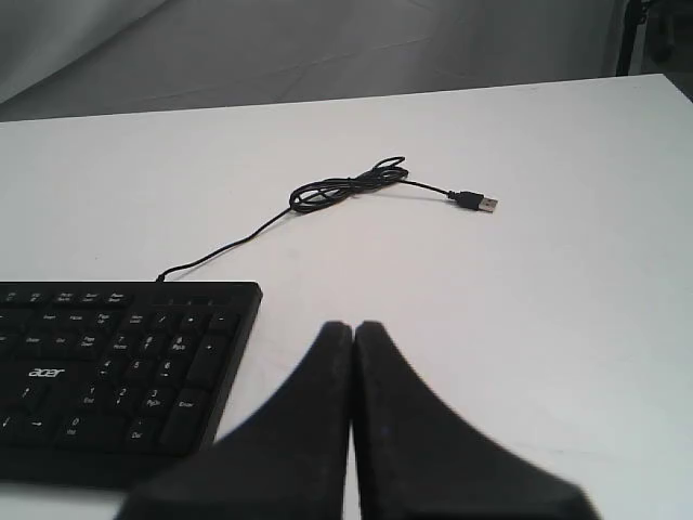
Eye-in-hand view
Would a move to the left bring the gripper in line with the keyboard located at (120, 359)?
Yes.
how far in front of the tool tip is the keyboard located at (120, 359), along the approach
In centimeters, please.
18.0 cm.
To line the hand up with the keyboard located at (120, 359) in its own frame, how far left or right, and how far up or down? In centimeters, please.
13.5 cm left, then 10.8 cm down.
